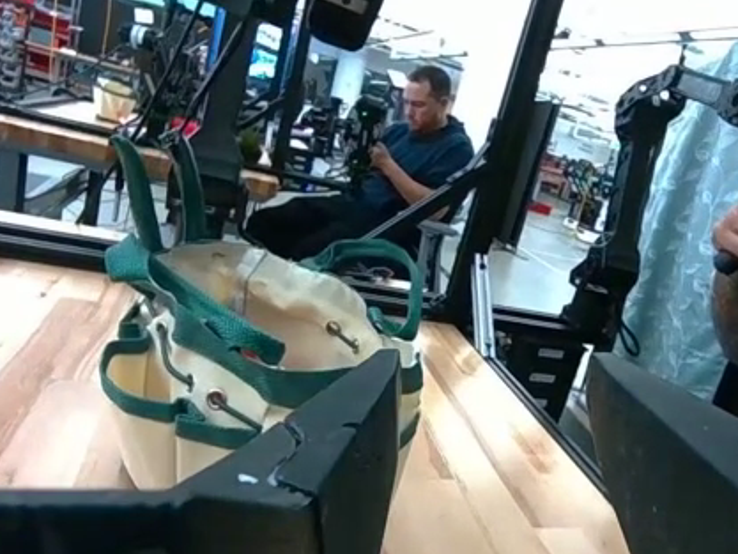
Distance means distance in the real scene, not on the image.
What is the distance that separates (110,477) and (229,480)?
0.356 meters

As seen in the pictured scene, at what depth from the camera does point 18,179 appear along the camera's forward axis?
1.565m

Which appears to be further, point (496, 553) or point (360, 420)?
point (496, 553)

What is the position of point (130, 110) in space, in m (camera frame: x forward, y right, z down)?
(1.788, -0.691, -0.487)

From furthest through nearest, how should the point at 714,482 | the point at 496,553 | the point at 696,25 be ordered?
1. the point at 696,25
2. the point at 496,553
3. the point at 714,482

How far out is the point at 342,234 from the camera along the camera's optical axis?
6.490 feet

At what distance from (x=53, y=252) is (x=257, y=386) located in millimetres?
513

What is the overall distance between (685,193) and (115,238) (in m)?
1.955

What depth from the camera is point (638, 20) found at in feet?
11.210

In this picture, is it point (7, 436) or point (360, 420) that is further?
point (7, 436)

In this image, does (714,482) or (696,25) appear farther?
(696,25)

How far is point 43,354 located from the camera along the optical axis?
1.619ft

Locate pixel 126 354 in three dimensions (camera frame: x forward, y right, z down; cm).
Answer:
(32.2, -12.7, 4.2)

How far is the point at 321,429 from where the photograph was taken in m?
0.075

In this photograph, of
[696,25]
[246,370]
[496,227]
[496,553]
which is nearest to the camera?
[246,370]

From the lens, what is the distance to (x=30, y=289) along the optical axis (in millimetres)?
610

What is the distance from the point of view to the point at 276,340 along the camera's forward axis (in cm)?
27.5

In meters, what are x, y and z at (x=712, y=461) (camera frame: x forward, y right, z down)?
(0.060, 0.039, 0.021)

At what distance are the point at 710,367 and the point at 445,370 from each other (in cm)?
178.5

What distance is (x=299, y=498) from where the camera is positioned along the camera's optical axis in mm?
59

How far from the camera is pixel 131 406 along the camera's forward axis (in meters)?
0.291

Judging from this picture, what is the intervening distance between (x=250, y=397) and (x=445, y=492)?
223 mm

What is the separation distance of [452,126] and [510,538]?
1.929 m
